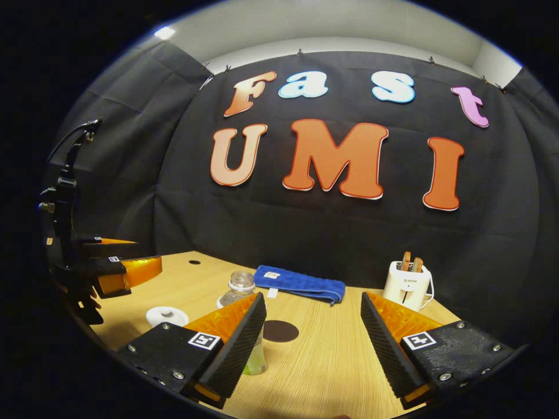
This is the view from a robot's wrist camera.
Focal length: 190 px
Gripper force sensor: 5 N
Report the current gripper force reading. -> The gripper force reading is 5 N.
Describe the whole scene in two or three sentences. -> A wide-angle view shows a light wooden table in front of a black cloth backdrop with colourful letters on it. Two gripper fingers with orange parts and square markers reach in from the bottom, and a folded blue cloth, a clear container and a white holder sit on the table. Another dark device with orange parts is visible at the left.
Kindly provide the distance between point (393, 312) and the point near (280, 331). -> 37.9 cm
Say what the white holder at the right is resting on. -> On the wooden table
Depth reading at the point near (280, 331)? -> Depth: 35.9 cm.
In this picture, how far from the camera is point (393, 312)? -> I'd say 8.8 cm.
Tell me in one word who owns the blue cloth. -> Unknown
